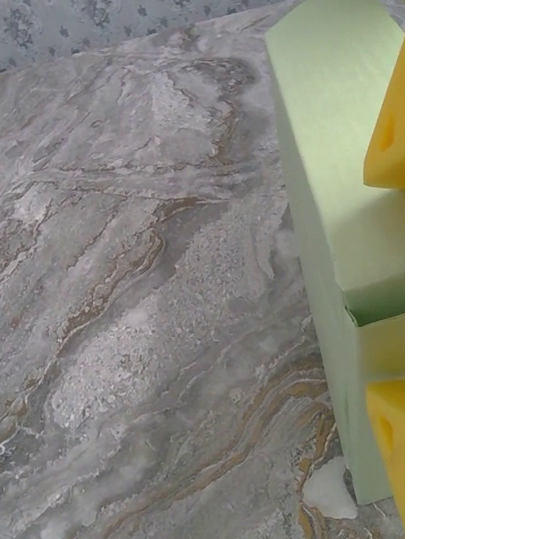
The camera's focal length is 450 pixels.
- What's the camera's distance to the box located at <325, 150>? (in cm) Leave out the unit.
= 11.3
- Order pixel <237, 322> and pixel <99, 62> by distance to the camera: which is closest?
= pixel <237, 322>
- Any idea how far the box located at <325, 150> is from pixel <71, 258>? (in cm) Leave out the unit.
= 21.0
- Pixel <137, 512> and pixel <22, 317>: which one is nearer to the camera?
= pixel <137, 512>
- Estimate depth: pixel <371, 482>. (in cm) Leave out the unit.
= 13.5
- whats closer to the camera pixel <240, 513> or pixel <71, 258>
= pixel <240, 513>
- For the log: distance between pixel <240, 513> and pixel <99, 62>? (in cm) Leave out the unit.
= 54.3
